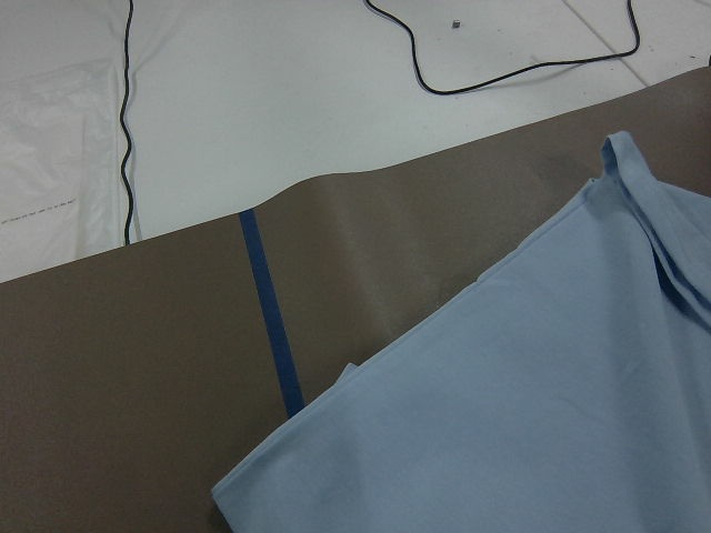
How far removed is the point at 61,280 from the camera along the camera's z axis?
1.080 ft

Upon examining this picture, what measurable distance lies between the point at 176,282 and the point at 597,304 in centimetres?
24.8

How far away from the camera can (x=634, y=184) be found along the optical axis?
303 millimetres

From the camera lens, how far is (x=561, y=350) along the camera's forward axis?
0.898 ft

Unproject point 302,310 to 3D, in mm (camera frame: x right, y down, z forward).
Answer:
(-31, 24, 301)

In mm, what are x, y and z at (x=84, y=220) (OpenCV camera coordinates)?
(-259, -47, 494)

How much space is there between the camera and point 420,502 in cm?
23.5

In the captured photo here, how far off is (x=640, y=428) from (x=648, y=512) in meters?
0.038

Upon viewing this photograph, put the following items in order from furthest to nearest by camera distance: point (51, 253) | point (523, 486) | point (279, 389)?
point (51, 253)
point (279, 389)
point (523, 486)

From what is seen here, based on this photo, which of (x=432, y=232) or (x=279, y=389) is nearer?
(x=279, y=389)

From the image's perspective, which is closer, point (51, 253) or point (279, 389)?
point (279, 389)

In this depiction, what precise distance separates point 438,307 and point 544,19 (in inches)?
18.24

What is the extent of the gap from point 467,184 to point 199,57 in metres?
0.426

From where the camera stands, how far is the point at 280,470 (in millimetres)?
248

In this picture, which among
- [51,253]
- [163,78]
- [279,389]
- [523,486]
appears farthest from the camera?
[163,78]

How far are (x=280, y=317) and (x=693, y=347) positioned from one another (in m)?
0.223

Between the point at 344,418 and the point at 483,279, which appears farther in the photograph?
the point at 483,279

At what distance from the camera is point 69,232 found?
488 mm

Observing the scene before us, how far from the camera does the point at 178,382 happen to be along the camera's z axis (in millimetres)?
285

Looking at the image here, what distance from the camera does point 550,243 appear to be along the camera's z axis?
30.5 centimetres

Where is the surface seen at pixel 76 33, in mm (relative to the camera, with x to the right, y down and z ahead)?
(-362, -305, 665)

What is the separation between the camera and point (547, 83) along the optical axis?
539 millimetres

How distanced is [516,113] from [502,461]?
383 mm
